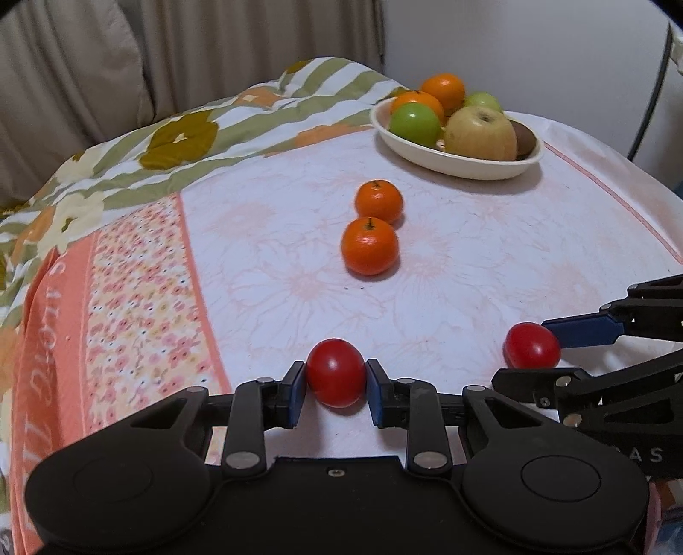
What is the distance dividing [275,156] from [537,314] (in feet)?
0.982

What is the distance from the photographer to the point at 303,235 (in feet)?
0.793

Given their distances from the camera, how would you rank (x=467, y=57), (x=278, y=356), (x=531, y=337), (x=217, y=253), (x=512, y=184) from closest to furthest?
(x=531, y=337)
(x=278, y=356)
(x=217, y=253)
(x=512, y=184)
(x=467, y=57)

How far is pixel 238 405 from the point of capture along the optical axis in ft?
0.294

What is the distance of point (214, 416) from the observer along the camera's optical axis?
97 mm

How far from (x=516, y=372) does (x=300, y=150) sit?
0.309 metres

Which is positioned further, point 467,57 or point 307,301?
point 467,57

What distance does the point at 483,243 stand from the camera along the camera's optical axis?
22.6 centimetres

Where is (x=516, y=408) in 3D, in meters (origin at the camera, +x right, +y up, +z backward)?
(0.054, -0.034, -0.080)

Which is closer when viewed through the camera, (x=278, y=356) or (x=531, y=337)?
(x=531, y=337)

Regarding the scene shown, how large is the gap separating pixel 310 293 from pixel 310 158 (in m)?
0.180

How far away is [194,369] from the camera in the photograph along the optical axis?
17.7cm

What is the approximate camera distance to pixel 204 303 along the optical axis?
20.8cm

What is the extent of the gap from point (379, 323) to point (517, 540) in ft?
0.517

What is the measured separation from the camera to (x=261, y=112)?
754 mm

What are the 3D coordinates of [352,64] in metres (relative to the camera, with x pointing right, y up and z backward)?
(0.059, 0.832, -0.920)

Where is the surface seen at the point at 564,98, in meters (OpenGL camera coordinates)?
(0.654, 0.566, -0.600)

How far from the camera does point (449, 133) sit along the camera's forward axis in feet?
0.839

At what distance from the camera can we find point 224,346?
0.611 feet

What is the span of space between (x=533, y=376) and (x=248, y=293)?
0.586 ft

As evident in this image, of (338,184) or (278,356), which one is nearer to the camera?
(278,356)

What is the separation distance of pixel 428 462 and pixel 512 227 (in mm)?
237

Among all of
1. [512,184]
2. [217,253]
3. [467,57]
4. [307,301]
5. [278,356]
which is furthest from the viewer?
[467,57]
